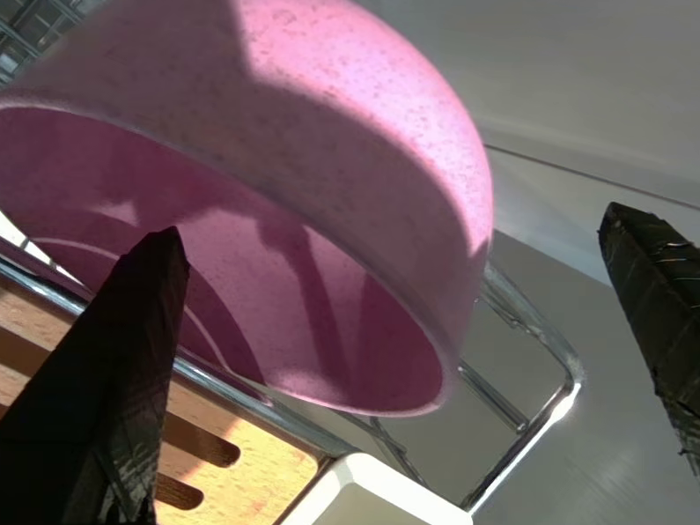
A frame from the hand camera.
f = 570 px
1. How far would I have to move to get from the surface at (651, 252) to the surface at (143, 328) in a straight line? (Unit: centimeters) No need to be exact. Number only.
9
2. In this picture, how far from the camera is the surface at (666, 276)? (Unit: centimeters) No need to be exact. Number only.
10
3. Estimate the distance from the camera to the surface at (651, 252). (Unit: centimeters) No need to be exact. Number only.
11
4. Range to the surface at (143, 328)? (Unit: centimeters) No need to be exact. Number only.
9
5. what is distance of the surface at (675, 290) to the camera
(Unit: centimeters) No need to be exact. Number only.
10
